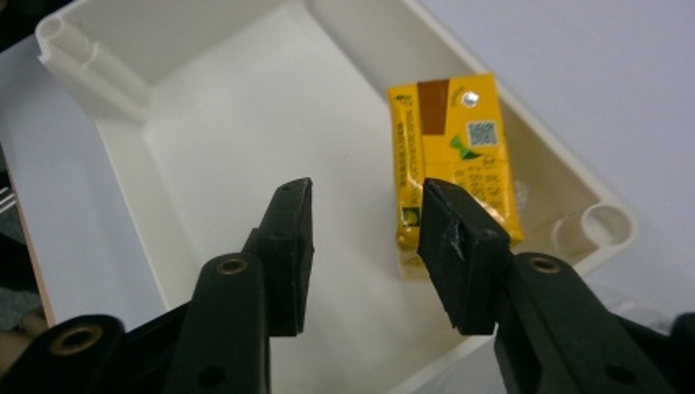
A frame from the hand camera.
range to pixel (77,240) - 266 mm.
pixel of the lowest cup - No lowest cup in view.
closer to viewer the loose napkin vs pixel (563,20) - No loose napkin in view.
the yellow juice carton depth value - 129 mm.
